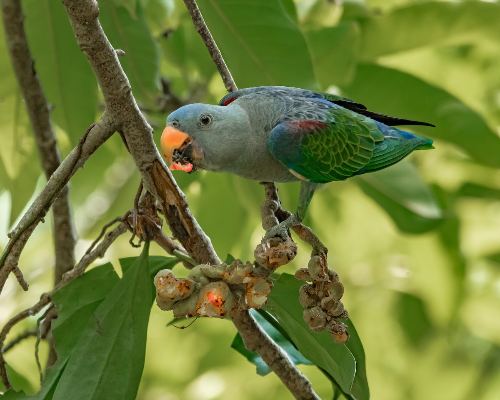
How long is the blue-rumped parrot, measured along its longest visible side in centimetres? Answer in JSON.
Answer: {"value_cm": 17.2}
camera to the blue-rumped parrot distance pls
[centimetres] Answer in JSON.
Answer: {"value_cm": 47.1}
